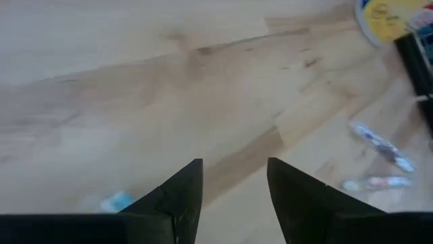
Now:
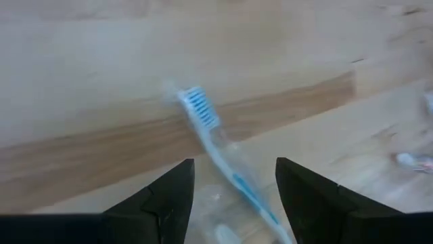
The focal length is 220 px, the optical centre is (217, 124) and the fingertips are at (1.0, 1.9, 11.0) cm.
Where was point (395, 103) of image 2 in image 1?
[325, 139]
